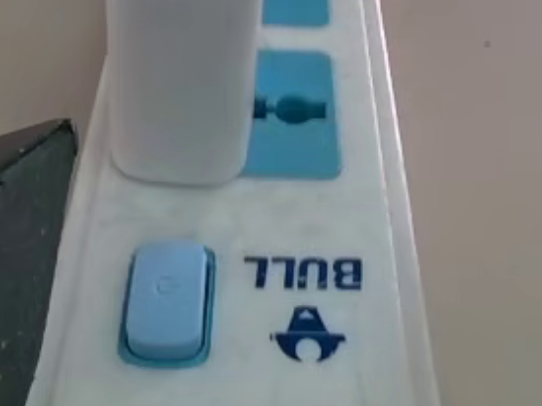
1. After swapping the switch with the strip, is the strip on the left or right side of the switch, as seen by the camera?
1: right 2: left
2
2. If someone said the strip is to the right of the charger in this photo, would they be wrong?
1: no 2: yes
1
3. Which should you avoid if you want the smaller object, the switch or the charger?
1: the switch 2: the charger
2
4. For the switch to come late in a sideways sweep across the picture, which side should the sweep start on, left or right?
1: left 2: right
2
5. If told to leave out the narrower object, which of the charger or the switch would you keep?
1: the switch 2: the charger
2
